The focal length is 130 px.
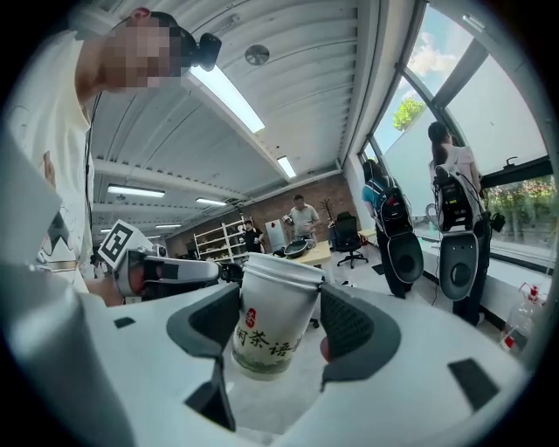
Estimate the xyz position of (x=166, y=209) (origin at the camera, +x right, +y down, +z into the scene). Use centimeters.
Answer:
(-387.5, -44.2, 371.4)

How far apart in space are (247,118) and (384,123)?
2257mm

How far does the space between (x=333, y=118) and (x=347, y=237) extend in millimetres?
2494

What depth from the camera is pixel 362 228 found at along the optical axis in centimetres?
389.1

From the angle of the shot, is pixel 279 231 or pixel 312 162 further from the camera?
pixel 279 231

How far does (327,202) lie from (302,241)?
2828 millimetres

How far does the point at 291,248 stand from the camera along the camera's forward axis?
191.4cm

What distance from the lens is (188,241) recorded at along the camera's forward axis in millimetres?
5202

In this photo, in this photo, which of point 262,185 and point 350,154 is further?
point 262,185

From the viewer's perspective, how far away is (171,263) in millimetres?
129

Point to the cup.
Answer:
[270,318]

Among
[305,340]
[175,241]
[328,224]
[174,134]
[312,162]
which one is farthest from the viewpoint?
[175,241]

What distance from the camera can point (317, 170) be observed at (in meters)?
4.292

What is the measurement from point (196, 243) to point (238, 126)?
4966 mm

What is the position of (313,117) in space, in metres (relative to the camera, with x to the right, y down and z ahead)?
(0.600, -1.852, 1.937)

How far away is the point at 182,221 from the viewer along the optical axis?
5.018 meters

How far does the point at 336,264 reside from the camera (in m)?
2.854

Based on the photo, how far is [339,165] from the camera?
3.914 m
